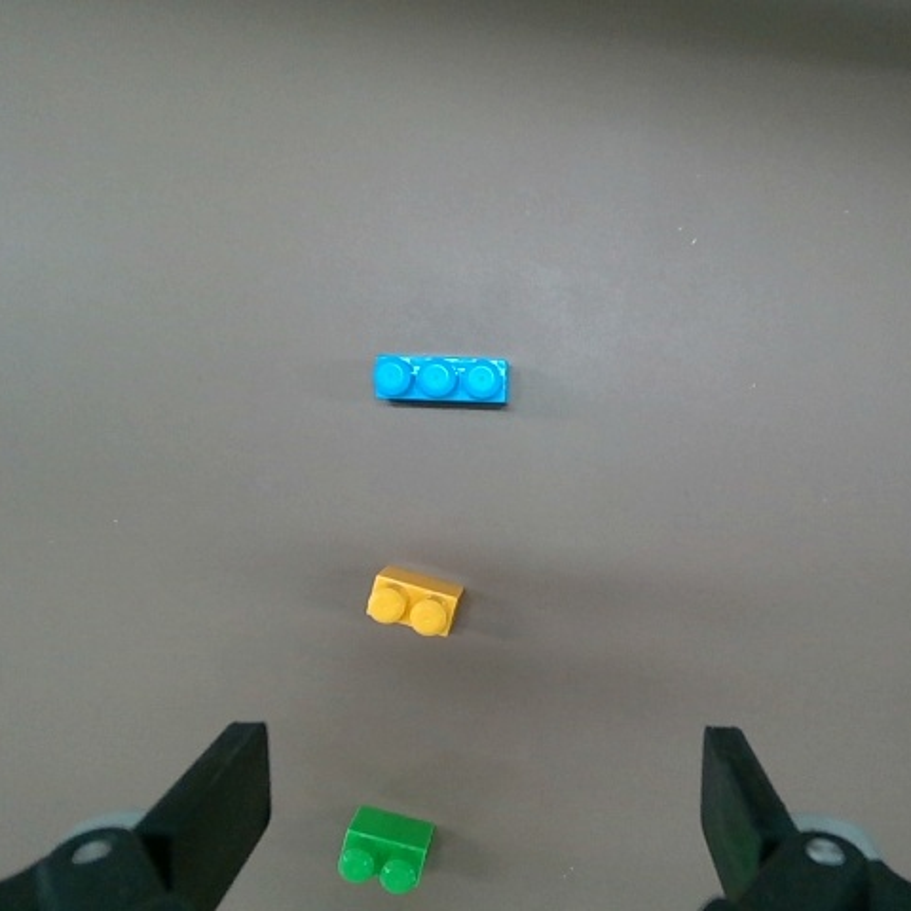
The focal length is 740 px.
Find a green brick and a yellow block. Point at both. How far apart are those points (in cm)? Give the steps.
Green brick: at (386, 849), depth ~ 54.9 cm
Yellow block: at (412, 602), depth ~ 53.4 cm
Offset across the image ~ 19.1 cm
Depth offset = 54.9 - 53.4 = 1.5 cm
Distance = sqrt(offset across the image**2 + depth offset**2) = sqrt(19.1**2 + 1.5**2) = 19.2 cm
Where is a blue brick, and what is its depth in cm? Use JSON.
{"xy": [441, 378], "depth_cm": 52.2}
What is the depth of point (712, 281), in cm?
56.1
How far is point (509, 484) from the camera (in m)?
0.57
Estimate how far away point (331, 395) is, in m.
0.57
